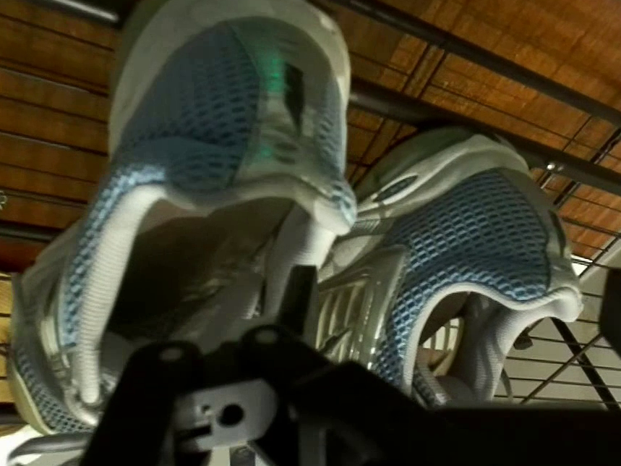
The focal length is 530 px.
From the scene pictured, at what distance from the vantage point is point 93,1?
200 millimetres

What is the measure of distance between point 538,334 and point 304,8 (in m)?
0.98

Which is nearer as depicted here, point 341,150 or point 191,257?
point 341,150

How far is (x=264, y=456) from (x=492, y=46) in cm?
60.0

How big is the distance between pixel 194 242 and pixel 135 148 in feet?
0.29

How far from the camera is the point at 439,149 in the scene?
0.806 feet

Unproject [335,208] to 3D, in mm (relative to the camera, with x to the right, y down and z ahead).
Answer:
(7, -7, 146)

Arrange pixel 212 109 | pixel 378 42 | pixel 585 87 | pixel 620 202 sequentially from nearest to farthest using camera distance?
pixel 212 109, pixel 378 42, pixel 585 87, pixel 620 202

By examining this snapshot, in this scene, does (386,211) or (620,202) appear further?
(620,202)

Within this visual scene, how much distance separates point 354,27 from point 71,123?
1.025 feet

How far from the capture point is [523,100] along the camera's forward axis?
2.177 feet

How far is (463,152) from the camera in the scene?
0.24 meters

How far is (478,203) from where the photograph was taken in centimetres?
22.8

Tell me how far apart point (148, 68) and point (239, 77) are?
0.157ft

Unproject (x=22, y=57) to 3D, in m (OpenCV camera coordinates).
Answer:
(-0.269, -0.165, 0.523)

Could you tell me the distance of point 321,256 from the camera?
0.19m

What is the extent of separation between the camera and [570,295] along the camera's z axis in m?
0.21

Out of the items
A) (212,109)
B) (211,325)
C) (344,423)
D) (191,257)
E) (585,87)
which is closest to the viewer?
(344,423)

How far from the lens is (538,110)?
67.7cm

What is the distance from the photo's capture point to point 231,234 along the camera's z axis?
23.6cm

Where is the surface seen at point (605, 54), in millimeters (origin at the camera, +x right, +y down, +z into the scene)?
(371, -225, 637)

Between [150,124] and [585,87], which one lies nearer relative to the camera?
[150,124]

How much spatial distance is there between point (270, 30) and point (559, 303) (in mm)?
162
